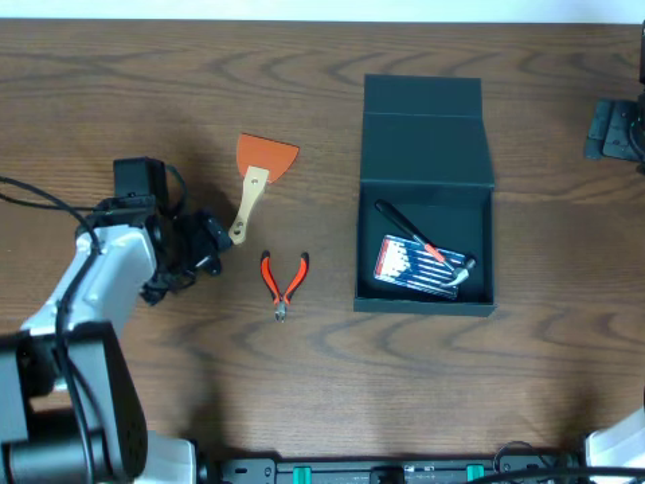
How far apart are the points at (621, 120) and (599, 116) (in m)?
0.03
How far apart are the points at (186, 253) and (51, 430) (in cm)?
35.6
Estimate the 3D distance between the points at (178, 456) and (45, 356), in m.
0.24
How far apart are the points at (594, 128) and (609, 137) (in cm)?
2.9
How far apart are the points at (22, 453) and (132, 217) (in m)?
0.26
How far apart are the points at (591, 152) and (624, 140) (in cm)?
4.4
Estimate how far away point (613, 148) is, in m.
0.69
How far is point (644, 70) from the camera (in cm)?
60.0
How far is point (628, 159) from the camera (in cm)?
69.0
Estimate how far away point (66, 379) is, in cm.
47.4
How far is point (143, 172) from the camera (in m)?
0.70
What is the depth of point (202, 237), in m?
0.81
